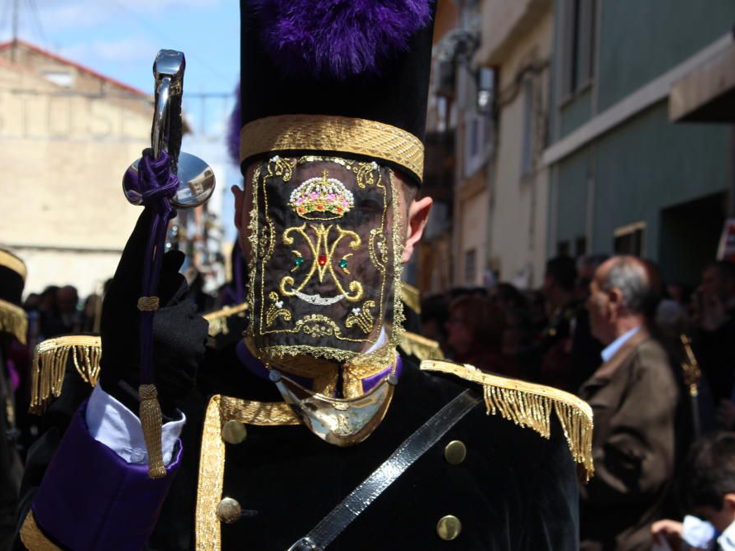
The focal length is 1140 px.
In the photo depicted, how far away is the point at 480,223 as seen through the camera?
77.0ft

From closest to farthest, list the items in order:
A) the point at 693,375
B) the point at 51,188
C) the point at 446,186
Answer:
the point at 693,375 < the point at 446,186 < the point at 51,188

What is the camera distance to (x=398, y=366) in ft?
7.99

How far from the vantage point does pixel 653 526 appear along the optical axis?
14.0 feet

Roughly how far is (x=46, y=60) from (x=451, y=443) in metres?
36.2

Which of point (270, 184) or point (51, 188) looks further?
point (51, 188)

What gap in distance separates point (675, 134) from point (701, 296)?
442cm

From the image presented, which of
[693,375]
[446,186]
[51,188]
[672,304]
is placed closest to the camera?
[693,375]

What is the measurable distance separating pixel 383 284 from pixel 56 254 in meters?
34.4

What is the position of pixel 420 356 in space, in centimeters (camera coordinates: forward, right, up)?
(484, 22, -34)

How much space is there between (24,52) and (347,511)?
36560mm

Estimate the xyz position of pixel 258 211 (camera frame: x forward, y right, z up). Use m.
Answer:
(2.24, -0.21, 0.12)

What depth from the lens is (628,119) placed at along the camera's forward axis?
12.3 m

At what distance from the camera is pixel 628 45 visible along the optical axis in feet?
40.4

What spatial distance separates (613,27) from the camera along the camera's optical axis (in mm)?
13015

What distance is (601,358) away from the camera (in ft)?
18.0

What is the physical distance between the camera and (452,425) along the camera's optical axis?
2358 mm

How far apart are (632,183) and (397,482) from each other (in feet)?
34.4

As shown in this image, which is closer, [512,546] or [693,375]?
[512,546]

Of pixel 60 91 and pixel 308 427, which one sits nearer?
pixel 308 427

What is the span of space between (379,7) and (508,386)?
85cm

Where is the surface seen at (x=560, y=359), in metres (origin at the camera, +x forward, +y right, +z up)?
(6.73, 1.13, -0.50)

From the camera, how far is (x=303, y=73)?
2.23 meters
